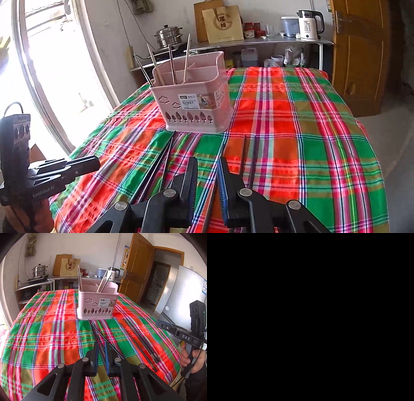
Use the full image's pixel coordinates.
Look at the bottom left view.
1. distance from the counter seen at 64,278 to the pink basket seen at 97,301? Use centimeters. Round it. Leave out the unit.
98
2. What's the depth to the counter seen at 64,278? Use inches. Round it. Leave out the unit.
35
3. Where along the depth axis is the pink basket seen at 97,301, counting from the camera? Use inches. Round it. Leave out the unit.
11
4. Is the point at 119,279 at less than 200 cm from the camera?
yep
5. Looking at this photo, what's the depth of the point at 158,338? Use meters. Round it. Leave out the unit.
0.30
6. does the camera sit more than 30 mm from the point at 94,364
yep
